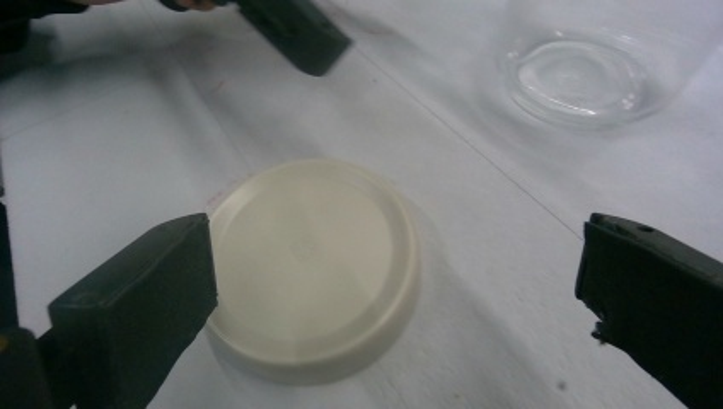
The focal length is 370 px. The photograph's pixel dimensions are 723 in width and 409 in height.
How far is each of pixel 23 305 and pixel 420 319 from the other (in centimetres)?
15.9

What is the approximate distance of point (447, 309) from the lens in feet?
0.437

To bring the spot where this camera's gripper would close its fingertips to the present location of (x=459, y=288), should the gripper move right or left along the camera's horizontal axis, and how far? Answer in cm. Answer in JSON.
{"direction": "right", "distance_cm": 2.8}

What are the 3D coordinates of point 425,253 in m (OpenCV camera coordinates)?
(0.026, 0.019, 0.146)

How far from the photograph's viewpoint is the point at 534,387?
4.62 inches

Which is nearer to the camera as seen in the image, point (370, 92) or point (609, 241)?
point (609, 241)

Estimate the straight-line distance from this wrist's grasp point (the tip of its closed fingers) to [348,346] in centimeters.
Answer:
3.7

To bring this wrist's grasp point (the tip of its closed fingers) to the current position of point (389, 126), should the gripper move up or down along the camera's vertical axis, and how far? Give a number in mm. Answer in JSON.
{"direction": "up", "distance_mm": 47}

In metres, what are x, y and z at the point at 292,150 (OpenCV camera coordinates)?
(-0.033, -0.027, 0.181)

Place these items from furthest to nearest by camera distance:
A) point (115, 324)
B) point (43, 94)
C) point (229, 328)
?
point (43, 94) → point (229, 328) → point (115, 324)

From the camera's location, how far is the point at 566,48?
206 mm

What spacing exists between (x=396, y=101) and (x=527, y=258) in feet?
0.336

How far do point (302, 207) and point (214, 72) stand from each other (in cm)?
13.0

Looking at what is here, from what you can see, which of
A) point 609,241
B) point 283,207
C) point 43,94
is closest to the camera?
point 609,241

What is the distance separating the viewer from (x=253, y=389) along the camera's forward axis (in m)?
0.125

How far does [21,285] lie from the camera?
6.09 inches

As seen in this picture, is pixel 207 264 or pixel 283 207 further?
pixel 283 207

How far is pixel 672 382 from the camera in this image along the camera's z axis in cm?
6.7

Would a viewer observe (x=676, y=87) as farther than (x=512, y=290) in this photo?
Yes

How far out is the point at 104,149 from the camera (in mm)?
194

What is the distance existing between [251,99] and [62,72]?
134 millimetres

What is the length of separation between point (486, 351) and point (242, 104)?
0.555ft

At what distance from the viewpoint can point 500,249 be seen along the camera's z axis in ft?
0.470

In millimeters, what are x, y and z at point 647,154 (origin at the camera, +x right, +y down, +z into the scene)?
(126, -23, 161)

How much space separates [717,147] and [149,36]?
32.3 centimetres

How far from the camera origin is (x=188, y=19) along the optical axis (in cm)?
25.5

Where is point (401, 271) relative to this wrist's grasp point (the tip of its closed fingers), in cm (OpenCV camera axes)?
(0.5, 1.4, 1.2)
